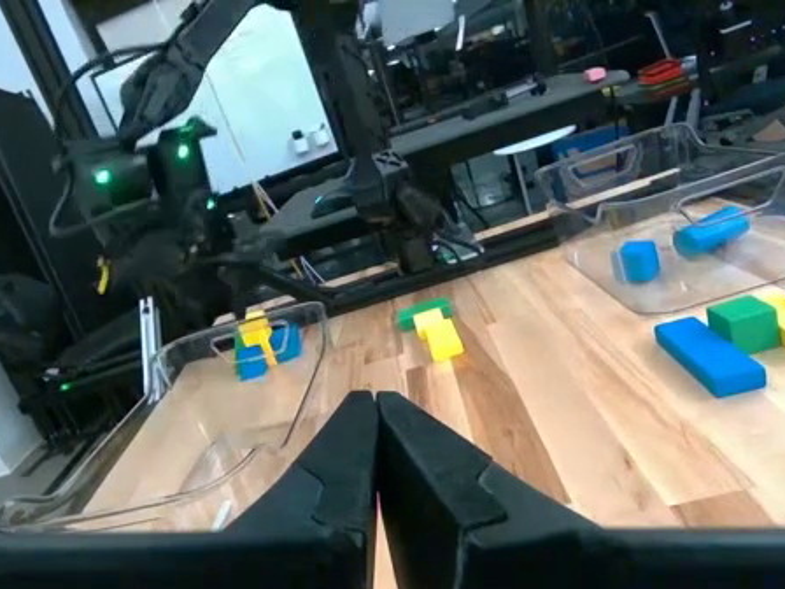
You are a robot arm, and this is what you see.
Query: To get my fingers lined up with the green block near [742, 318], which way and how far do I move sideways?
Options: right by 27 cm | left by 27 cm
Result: right by 27 cm
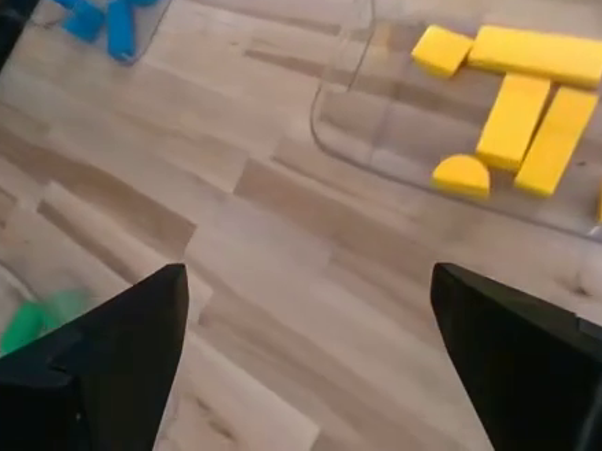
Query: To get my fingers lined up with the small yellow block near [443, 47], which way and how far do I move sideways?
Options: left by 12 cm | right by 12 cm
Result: right by 12 cm
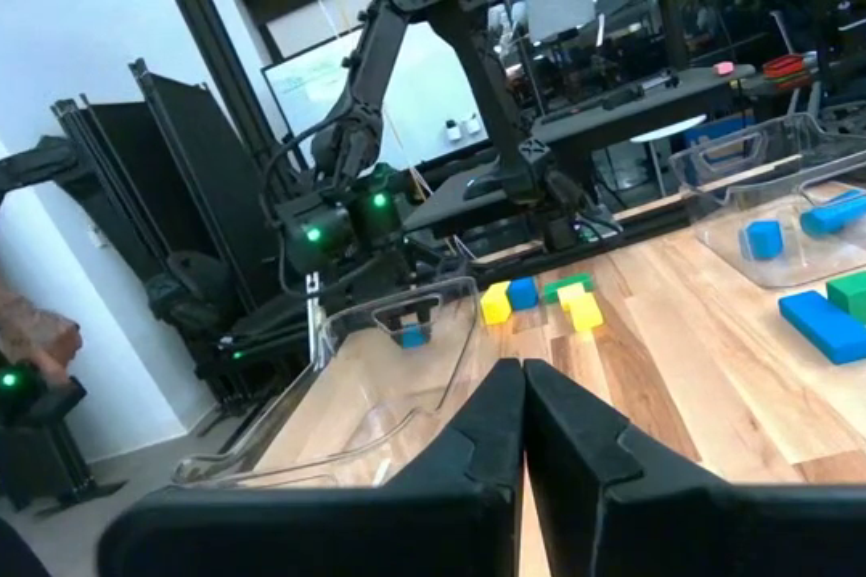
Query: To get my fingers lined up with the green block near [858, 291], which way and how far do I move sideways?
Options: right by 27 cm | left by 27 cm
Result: right by 27 cm
